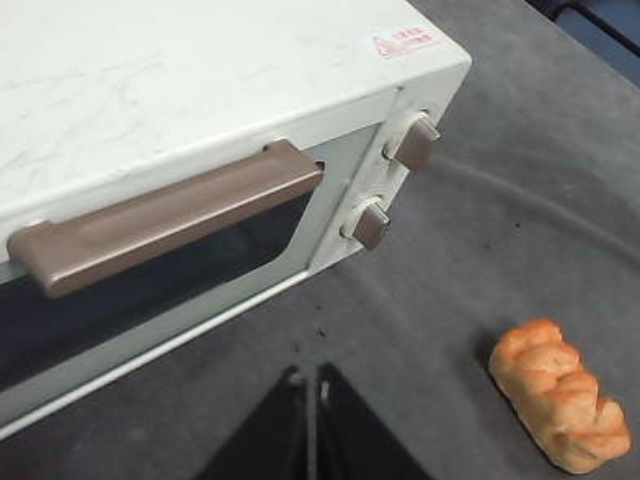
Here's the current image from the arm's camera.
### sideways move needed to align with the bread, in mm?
164 millimetres right

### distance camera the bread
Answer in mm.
approximately 497 millimetres

